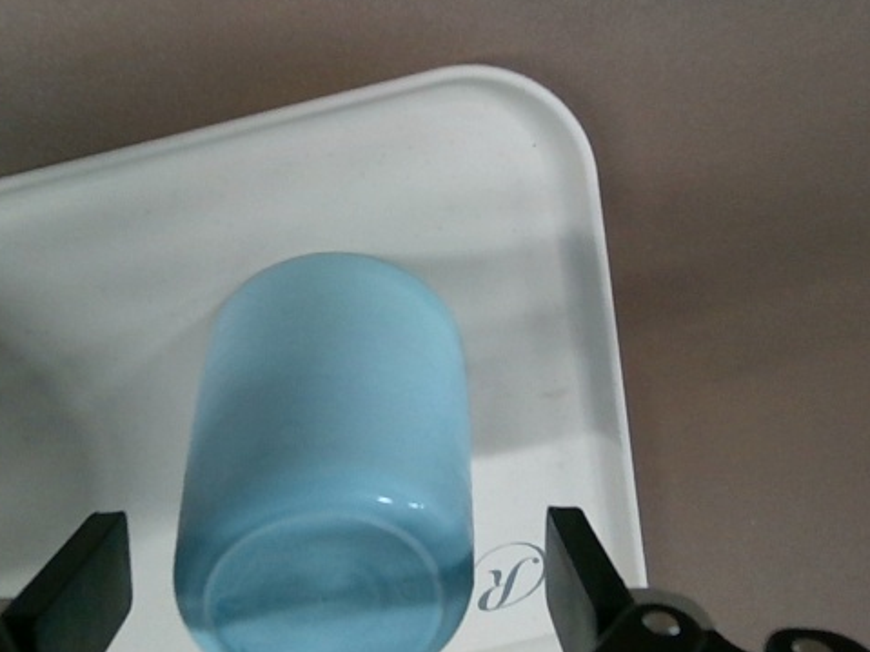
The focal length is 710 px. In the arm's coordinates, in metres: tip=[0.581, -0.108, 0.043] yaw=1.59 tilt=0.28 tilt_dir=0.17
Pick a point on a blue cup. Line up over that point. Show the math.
Blue cup: pixel (326, 467)
Where the gripper would land: (341, 522)
Gap right in the picture ≈ -0.001 m
Gap up in the picture ≈ 0.039 m
Picture right, in the arm's axes = (cos(yaw), sin(yaw)) = (cos(1.59), sin(1.59)) = (-0.019, 1.000)
Picture up, in the arm's axes = (-sin(yaw), cos(yaw)) = (-1.000, -0.019)
Move = gap right × picture right + gap up × picture up = -0.001 × (-0.019, 1.000) + 0.039 × (-1.000, -0.019) = (-0.039, -0.002) m
Goal = tip + move = (0.581, -0.108) + (-0.039, -0.002) = (0.542, -0.110) m
Distance to move = √((-0.039)² + (-0.002)²) = 0.039 m
Lined up before moving (within 0.02 m)? 0.039 ≥ 0.02, so no
